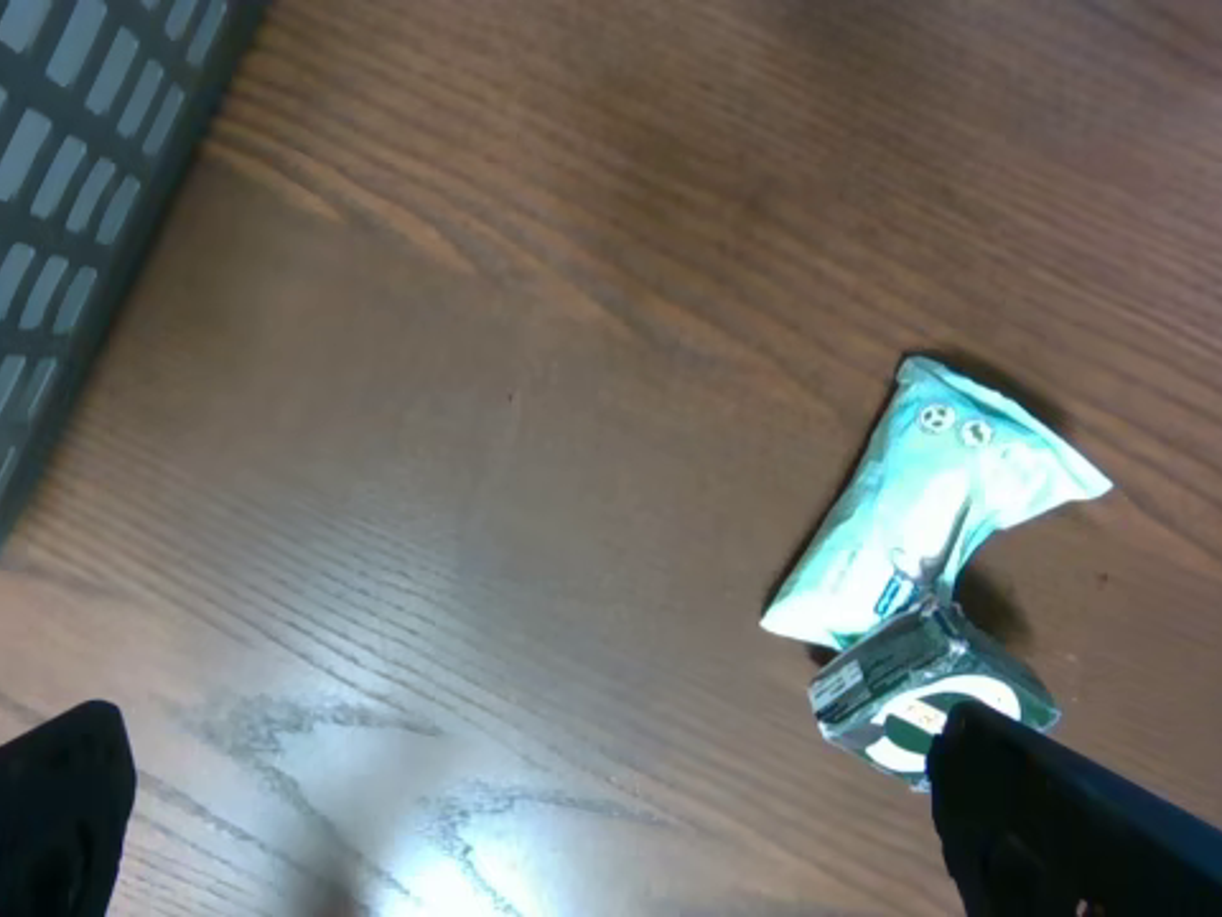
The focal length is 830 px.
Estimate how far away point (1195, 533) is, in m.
0.34
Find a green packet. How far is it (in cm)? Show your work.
Location: (927, 663)
Endpoints: (856, 756), (1002, 648)
Size in the image = √((1002 − 856)² + (756 − 648)²) = 182 px
Real size ≈ 6.6 cm
Depth = focal length × real size ÷ size in the image = 830 × 6.6 ÷ 182 = 30.1 cm
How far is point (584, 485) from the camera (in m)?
0.34
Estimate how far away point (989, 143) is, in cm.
33.5
